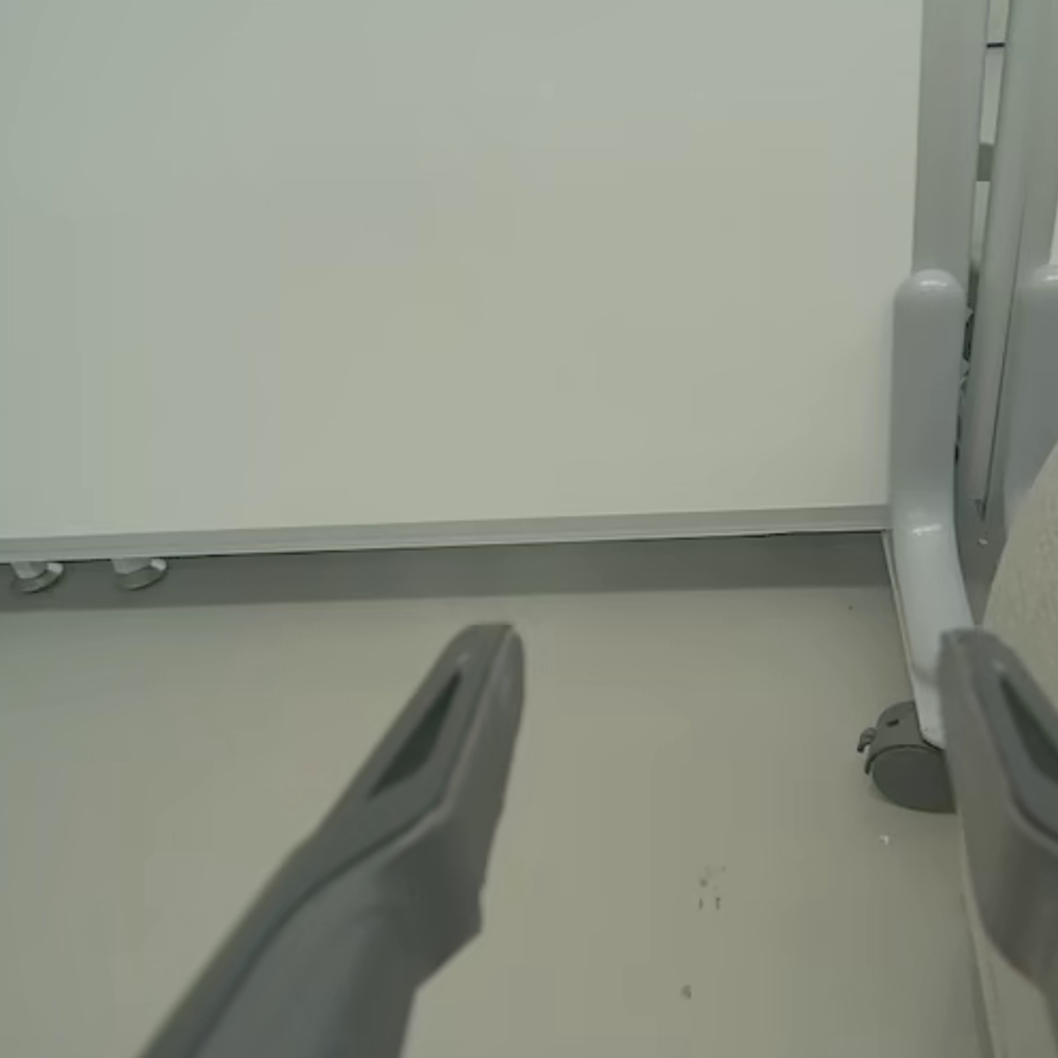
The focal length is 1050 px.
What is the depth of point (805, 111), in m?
0.54
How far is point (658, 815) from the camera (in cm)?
58.8
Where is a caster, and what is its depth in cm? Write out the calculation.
Location: (905, 762)
Endpoints: (878, 718), (931, 811)
Span in pixels = sqrt((931 - 878)^2 + (811 - 718)^2) = 107 px
Real span: about 5.8 cm
Distance = focal length * real span / span in pixels = 1050 * 5.8 / 107 = 56.9 cm
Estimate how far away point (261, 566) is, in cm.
82.0
